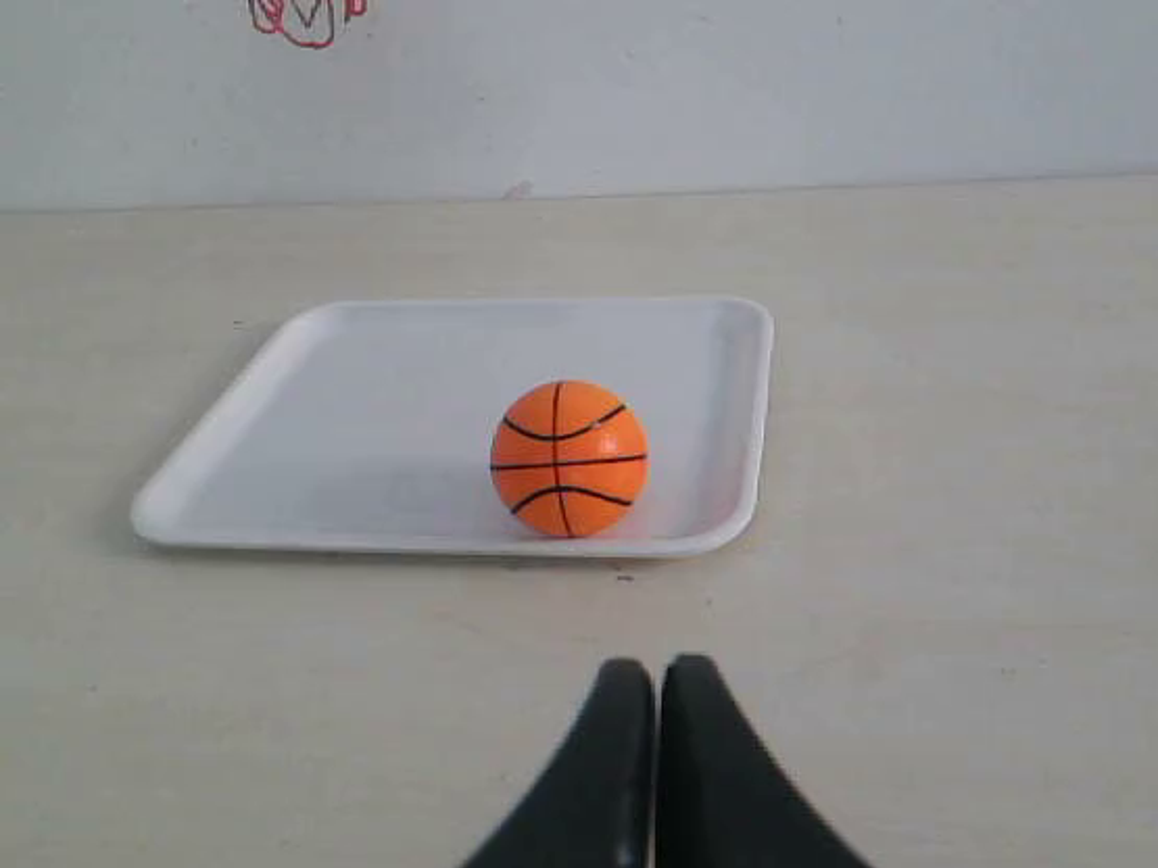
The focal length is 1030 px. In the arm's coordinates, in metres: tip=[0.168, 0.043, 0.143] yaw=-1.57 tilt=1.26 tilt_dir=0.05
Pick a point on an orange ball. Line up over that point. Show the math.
Orange ball: at (566, 462)
Spot straight below the gripper: below the image
Gap right in the image ≈ -0.051 m
Gap up in the image ≈ 0.215 m
Image right, in the arm's axes = (cos(yaw), sin(yaw)) = (cos(-1.57), sin(-1.57)) = (0.001, -1.000)
Image up, in the arm's axes = (-sin(yaw), cos(yaw)) = (1.000, 0.001)
Move = gap right × image right + gap up × image up = -0.051 × (0.001, -1.000) + 0.215 × (1.000, 0.001) = (0.215, 0.051) m
New position = tip + move = (0.168, 0.043) + (0.215, 0.051) = (0.383, 0.094) m
Distance to move = √(0.215² + 0.051²) = 0.221 m
Lined up already (within 0.02 m)? 0.221 ≥ 0.02, so no
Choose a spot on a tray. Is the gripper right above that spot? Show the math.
Tray: at (332, 418)
Spot straight below the gripper: below the image
Gap right in the image ≈ -0.180 m
Gap up in the image ≈ 0.323 m
Image right, in the arm's axes = (cos(yaw), sin(yaw)) = (cos(-1.57), sin(-1.57)) = (0.001, -1.000)
Image up, in the arm's axes = (-sin(yaw), cos(yaw)) = (1.000, 0.001)
Move = gap right × image right + gap up × image up = -0.180 × (0.001, -1.000) + 0.323 × (1.000, 0.001) = (0.323, 0.180) m
New position = tip + move = (0.168, 0.043) + (0.323, 0.180) = (0.491, 0.223) m
Distance to move = √(0.323² + 0.180²) = 0.370 m
Lined up (within 0.02 m)? 0.370 ≥ 0.02, so no
